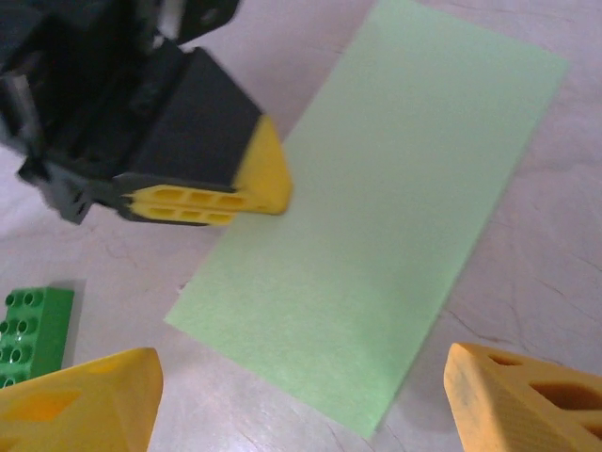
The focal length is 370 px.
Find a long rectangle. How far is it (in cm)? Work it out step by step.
Pixel: (376, 208)
Edges: (285, 144), (470, 252)
Apparent size = sqrt((470 - 285)^2 + (252 - 144)^2) = 214 px
Real size ≈ 10.2 cm
Depth = focal length * real size / apparent size = 370 * 10.2 / 214 = 17.6 cm
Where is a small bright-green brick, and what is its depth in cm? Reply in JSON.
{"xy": [33, 321], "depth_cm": 21.7}
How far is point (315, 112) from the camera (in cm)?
19.5
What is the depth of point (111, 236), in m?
0.242
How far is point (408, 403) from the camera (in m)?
0.157
